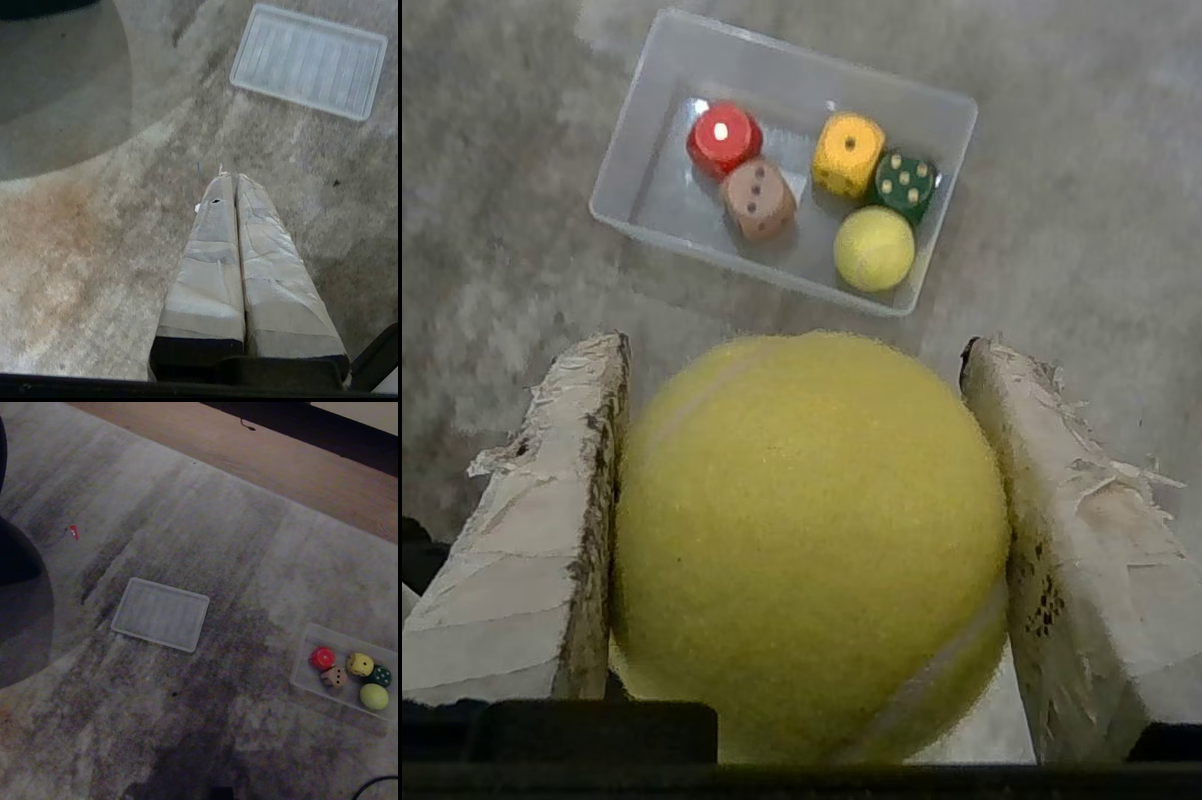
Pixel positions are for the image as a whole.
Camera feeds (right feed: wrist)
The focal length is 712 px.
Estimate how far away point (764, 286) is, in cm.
61.8
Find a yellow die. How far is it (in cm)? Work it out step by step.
Pixel: (847, 153)
Opposite edges: (834, 195), (862, 116)
Apparent span = √((862 - 834)² + (195 - 116)²) = 84 px
Physical span ≈ 6.6 cm
Depth = focal length · physical span / apparent span = 712 · 6.6 / 84 = 55.9 cm
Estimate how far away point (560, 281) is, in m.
0.628
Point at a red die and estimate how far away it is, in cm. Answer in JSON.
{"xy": [724, 137], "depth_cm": 57.4}
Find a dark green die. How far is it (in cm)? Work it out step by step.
Pixel: (904, 186)
Opposite edges: (875, 172), (931, 200)
Apparent span = √((931 - 875)² + (200 - 172)²) = 63 px
Physical span ≈ 4.9 cm
Depth = focal length · physical span / apparent span = 712 · 4.9 / 63 = 55.4 cm
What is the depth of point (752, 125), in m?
0.578
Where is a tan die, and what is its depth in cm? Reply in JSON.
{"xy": [759, 198], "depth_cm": 57.0}
